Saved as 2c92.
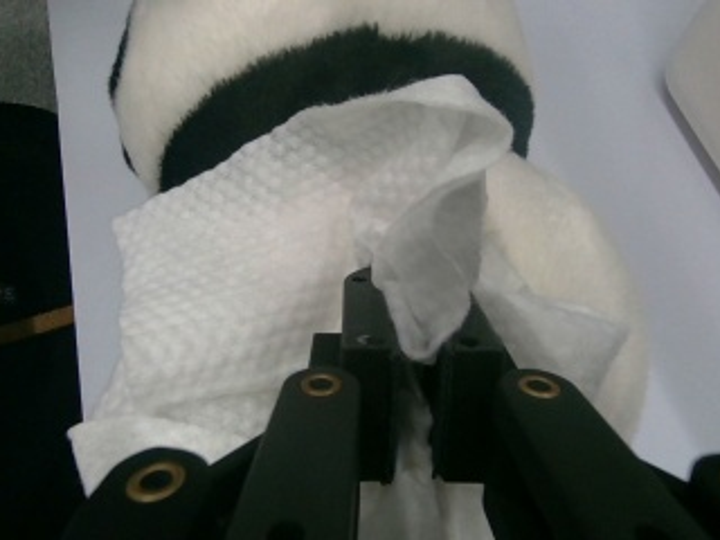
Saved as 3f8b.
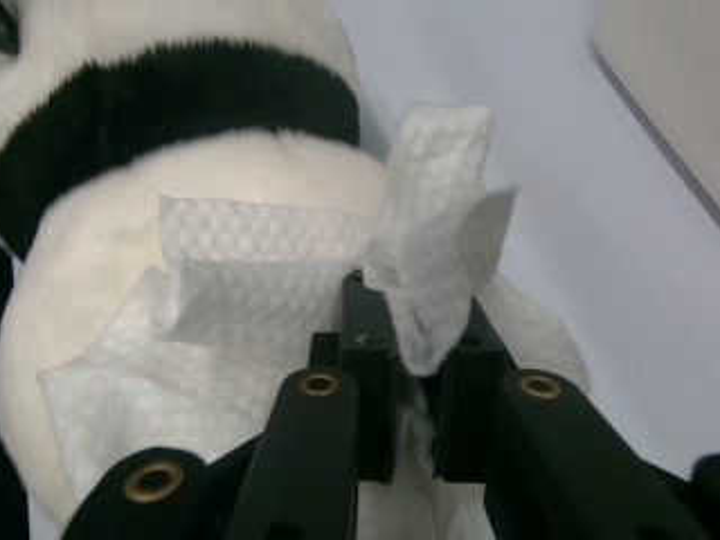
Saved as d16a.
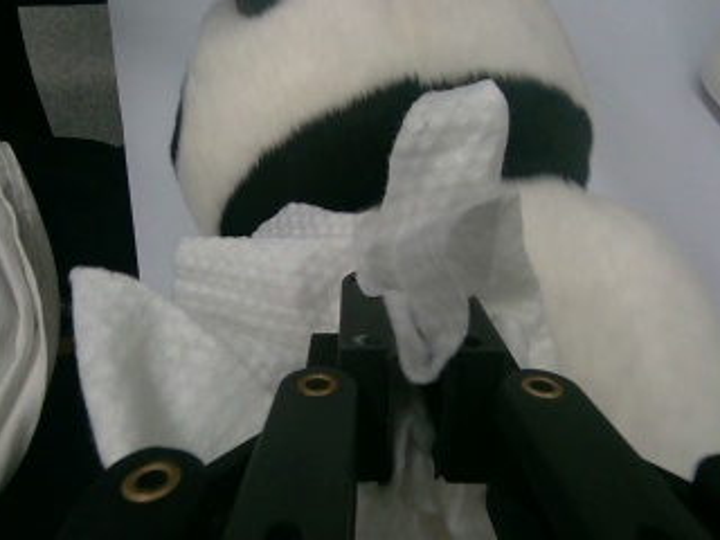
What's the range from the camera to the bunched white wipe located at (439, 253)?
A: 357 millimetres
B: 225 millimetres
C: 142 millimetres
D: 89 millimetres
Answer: D
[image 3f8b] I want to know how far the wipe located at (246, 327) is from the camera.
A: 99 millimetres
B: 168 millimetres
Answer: A
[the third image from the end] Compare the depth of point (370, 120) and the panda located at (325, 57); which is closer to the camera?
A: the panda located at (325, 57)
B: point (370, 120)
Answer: B
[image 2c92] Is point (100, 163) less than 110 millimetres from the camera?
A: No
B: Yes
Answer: A
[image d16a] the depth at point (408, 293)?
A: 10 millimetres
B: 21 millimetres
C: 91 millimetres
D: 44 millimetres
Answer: C
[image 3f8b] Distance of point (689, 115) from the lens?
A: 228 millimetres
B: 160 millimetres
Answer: A
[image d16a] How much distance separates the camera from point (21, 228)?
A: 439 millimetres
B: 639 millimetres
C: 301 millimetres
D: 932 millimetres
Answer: C
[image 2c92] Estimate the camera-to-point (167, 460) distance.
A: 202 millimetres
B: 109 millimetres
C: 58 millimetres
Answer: C
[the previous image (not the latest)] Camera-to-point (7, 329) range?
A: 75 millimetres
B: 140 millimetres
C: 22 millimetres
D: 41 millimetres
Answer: B
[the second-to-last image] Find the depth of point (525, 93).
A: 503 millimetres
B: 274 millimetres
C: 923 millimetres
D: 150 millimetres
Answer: B
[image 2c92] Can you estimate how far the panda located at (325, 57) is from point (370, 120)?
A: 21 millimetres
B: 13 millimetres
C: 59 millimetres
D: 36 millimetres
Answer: D
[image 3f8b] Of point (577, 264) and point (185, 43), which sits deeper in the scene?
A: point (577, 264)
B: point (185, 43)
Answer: A
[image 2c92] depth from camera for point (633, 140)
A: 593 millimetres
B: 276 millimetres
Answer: B
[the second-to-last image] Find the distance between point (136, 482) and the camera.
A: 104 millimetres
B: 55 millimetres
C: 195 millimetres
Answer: B
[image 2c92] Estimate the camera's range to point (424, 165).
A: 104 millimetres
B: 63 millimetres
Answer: A
